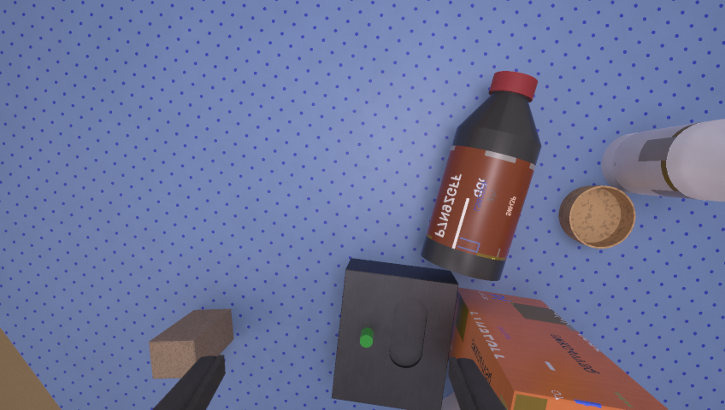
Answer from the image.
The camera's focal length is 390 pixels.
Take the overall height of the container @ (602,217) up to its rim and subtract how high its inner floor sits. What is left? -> 0.015 m
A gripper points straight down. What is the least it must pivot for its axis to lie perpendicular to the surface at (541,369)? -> 90 degrees
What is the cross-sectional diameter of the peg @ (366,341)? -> 0.009 m
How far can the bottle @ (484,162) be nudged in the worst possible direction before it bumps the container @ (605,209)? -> 0.039 m
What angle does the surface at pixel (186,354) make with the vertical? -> 90 degrees
